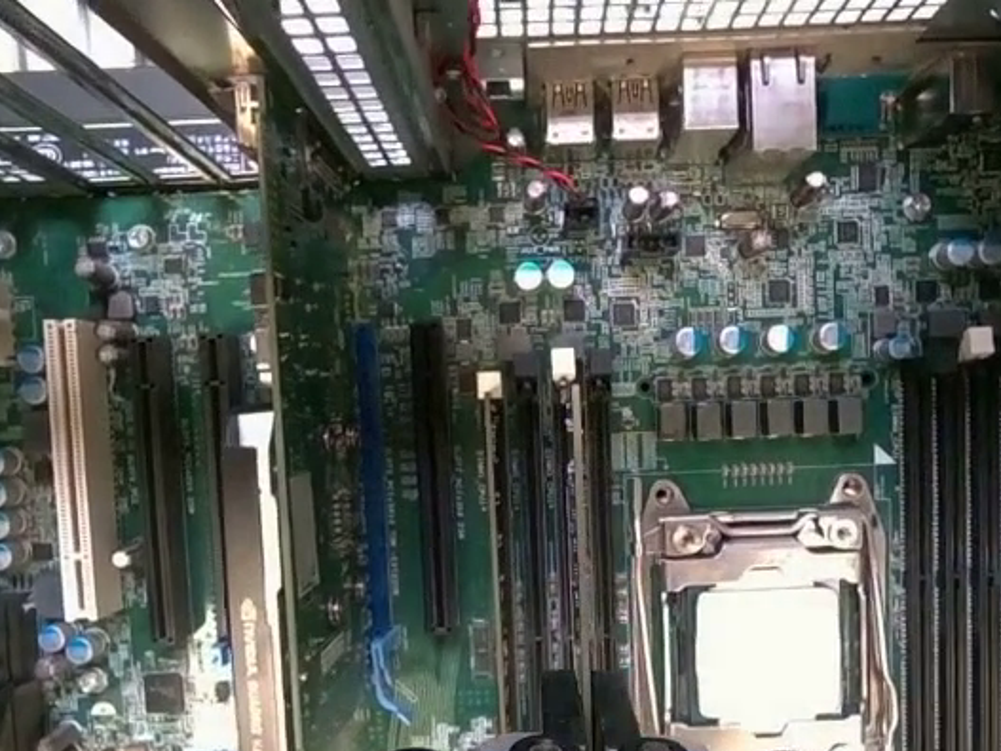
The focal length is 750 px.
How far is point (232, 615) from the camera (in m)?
0.156
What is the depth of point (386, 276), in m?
0.221
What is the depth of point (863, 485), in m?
0.221
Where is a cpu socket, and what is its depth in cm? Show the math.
Location: (758, 622)
Endpoints: (635, 624), (884, 624)
Apparent size = 884 - 635 = 249 px
Actual size ≈ 7.4 cm
Distance = focal length * actual size / apparent size = 750 * 7.4 / 249 = 22.3 cm
